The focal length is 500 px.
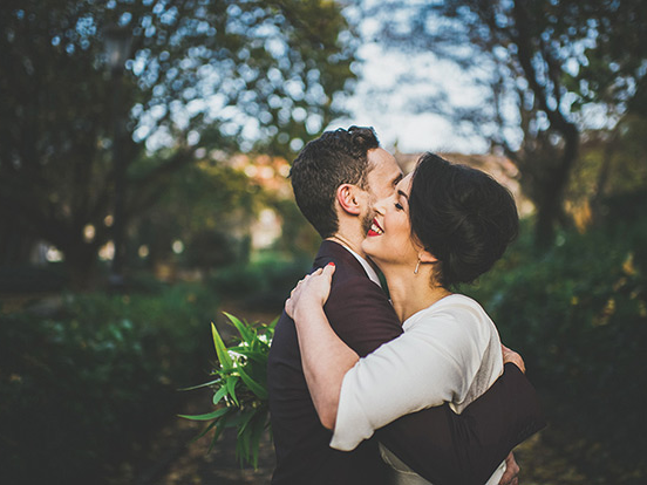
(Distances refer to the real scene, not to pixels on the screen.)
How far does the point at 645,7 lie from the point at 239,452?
4028 mm

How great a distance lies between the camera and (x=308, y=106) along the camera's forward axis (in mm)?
8376

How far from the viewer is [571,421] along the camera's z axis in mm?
5362

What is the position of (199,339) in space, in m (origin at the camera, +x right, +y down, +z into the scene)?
(-2.00, 1.57, 8.22)

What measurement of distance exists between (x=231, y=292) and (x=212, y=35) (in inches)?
545

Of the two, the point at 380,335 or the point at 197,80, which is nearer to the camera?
the point at 380,335

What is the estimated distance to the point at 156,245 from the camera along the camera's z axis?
24261mm

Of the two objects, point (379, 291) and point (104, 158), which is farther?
point (104, 158)

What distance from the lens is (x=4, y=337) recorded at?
3.44 m

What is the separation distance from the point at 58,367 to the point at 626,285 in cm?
439

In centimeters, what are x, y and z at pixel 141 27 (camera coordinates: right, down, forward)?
(-221, -261, 617)

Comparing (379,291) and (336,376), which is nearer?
(336,376)

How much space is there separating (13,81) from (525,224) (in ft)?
47.9

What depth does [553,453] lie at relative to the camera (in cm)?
530

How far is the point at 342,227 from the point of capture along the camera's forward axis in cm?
203

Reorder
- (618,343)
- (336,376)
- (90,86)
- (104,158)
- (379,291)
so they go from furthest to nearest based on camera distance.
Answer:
(104,158), (90,86), (618,343), (379,291), (336,376)

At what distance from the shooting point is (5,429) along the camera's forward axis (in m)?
3.19

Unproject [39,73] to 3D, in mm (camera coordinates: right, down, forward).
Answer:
(-3476, -2073, 6264)

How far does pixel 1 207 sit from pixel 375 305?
28.1 ft

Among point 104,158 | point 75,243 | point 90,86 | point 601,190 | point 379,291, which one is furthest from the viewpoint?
point 601,190

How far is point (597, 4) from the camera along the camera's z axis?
13.0ft

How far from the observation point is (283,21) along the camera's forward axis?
5.81m

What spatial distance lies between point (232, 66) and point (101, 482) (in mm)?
6504
